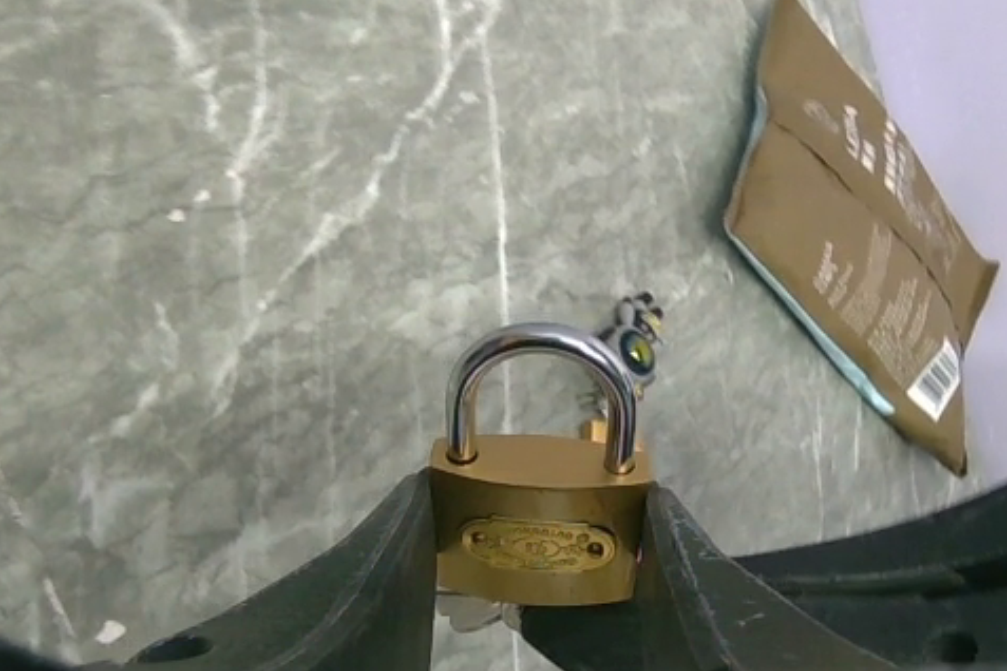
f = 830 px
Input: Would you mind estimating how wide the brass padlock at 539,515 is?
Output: around 3.7 cm
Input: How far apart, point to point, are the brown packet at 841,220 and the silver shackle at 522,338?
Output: around 38.4 cm
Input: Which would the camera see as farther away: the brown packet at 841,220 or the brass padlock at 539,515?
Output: the brown packet
